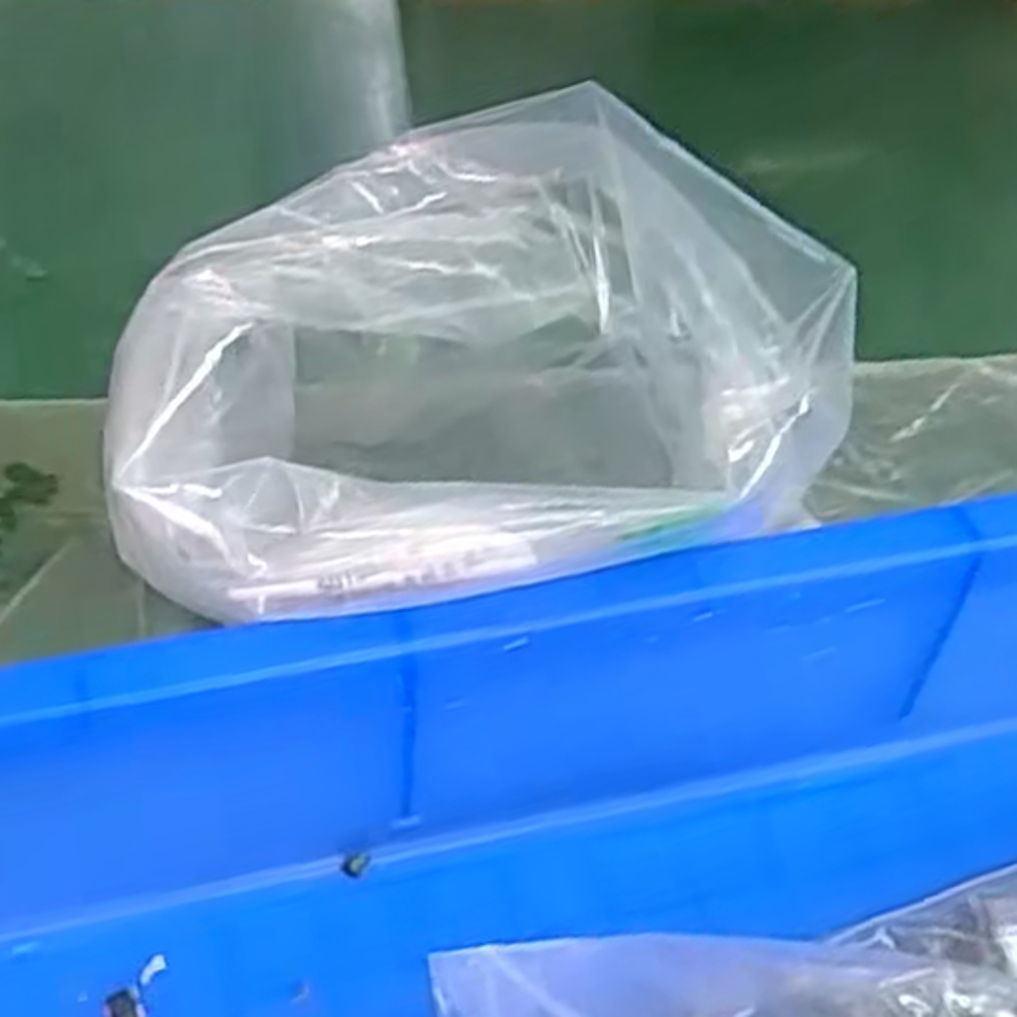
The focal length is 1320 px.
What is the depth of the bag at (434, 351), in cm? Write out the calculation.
Edges: (102, 431), (855, 275)
Real span ≈ 16.9 cm
Apparent span = √((855 - 102)² + (431 - 275)²) = 769 px
Depth = focal length × real span / apparent span = 1320 × 16.9 / 769 = 29.0 cm
